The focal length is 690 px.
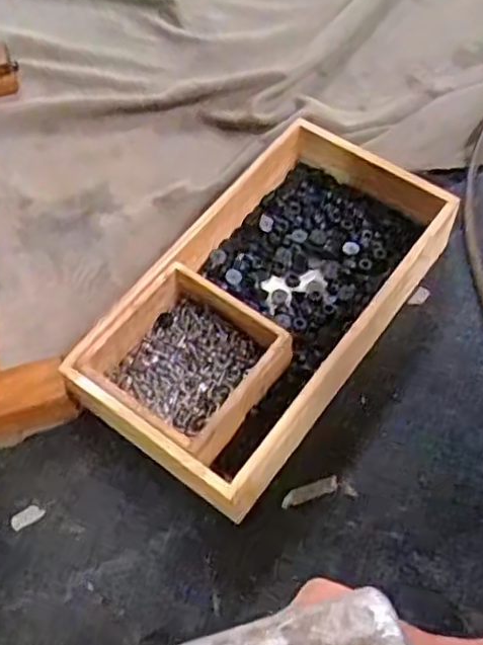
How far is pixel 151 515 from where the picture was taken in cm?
62.2

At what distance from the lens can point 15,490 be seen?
63.5cm

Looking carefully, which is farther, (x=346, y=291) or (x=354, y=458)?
(x=346, y=291)

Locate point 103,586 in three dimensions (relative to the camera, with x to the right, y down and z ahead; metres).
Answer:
(-0.117, 0.225, 0.597)

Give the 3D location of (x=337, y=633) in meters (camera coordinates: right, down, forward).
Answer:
(0.035, 0.114, 0.255)

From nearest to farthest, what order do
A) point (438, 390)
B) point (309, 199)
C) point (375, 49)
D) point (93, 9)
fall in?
point (438, 390), point (309, 199), point (375, 49), point (93, 9)

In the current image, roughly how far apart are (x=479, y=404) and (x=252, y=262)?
0.26 m

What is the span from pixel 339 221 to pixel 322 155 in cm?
7.4

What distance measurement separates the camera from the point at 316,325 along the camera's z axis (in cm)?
67.1

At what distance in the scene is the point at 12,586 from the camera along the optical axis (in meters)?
0.60

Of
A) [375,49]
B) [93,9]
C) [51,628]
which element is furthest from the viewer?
[93,9]

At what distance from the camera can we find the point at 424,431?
2.075 feet

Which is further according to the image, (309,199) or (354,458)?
(309,199)

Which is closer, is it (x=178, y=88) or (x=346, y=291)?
(x=346, y=291)

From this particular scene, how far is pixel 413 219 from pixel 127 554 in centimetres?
42.1

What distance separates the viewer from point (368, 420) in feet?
2.09

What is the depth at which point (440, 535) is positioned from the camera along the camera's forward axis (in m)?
0.60

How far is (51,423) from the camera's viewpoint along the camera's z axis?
26.18 inches

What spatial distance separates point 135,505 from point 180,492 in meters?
0.04

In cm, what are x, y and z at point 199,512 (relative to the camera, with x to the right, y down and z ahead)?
(-3.7, 17.0, 62.4)

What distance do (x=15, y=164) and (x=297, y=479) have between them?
0.53 metres

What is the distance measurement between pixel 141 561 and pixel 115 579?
2.5 cm

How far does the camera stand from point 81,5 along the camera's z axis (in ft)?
3.25
